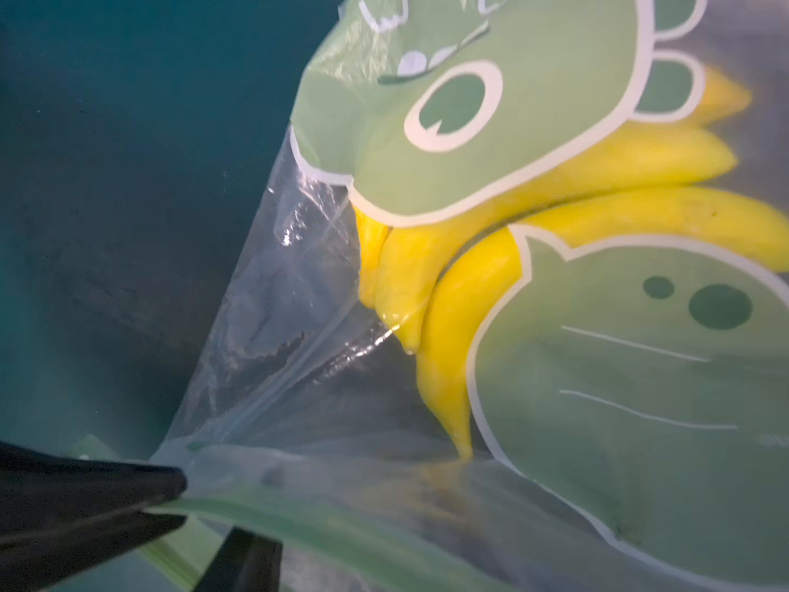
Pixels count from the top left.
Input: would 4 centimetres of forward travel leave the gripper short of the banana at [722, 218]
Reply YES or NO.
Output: YES.
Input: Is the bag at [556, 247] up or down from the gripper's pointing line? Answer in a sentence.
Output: In gripper coordinates, pointing straight at the bag at [556, 247] requires the gripper to move up.
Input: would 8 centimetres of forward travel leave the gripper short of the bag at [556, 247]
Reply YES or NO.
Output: NO.
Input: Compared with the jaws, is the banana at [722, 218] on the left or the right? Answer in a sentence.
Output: To reach the banana at [722, 218], the hand has to go right.
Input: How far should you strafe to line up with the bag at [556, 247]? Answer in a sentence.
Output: Relative to the jaws, the side-to-side position of the bag at [556, 247] is 7.5 centimetres to the right.
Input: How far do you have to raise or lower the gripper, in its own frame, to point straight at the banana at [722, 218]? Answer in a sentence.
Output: The up/down offset of the banana at [722, 218] from the tool axis, in the end effector's frame, is 5.6 centimetres up.
